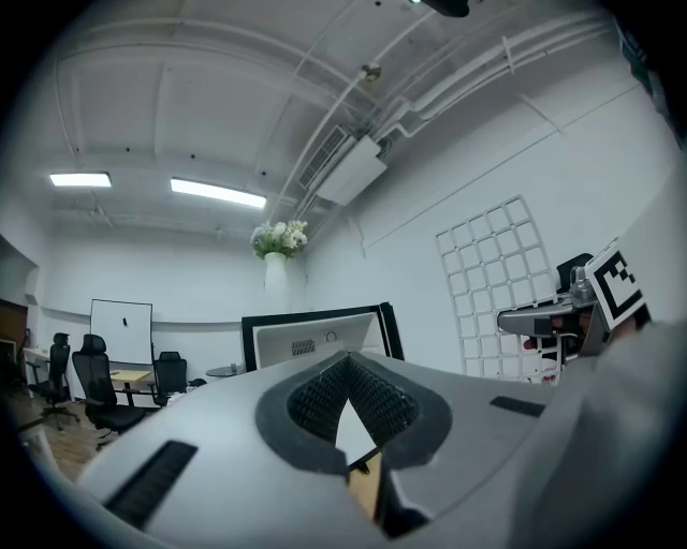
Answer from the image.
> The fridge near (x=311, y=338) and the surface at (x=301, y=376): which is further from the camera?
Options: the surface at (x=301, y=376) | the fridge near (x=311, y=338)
the fridge near (x=311, y=338)
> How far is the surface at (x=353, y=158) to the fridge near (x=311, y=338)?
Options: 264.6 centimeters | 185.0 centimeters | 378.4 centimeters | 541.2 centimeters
185.0 centimeters
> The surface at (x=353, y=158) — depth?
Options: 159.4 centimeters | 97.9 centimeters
159.4 centimeters
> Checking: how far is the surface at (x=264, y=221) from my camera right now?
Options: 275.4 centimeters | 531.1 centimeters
275.4 centimeters
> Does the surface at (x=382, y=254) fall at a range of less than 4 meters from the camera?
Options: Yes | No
Yes
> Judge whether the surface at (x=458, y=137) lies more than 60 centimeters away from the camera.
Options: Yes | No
Yes
